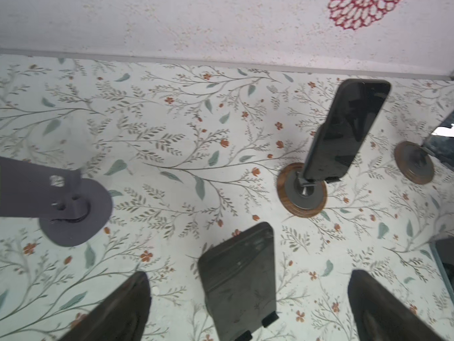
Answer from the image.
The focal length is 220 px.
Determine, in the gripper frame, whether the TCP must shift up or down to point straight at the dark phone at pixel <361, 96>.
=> up
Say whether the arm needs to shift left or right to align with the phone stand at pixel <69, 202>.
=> left
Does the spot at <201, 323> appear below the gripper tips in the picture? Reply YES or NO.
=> YES
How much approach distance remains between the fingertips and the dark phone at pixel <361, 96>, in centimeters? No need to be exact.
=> 20 cm
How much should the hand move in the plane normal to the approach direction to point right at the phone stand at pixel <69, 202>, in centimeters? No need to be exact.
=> left: 21 cm and down: 7 cm
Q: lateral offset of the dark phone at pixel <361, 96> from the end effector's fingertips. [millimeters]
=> right: 129 mm
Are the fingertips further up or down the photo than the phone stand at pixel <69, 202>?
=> down
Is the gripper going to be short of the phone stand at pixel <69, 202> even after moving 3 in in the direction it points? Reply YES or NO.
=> YES
